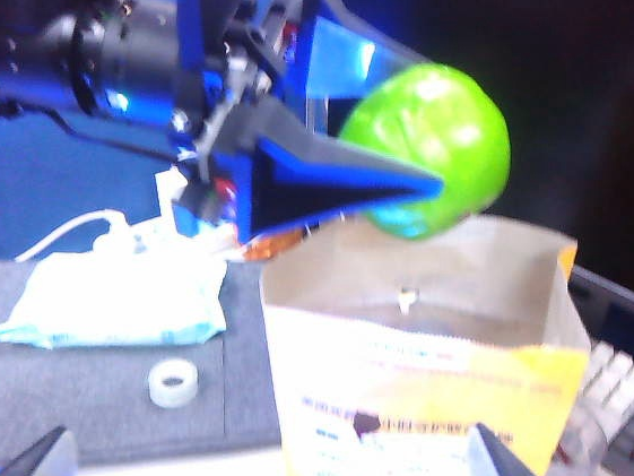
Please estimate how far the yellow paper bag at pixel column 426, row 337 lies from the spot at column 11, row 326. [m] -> 0.49 m
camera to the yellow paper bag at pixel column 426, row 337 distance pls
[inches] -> 9 in
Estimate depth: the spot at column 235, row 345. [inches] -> 23 in
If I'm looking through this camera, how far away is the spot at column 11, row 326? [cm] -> 55 cm
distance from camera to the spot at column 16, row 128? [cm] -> 64 cm
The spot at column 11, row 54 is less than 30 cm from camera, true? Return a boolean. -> true
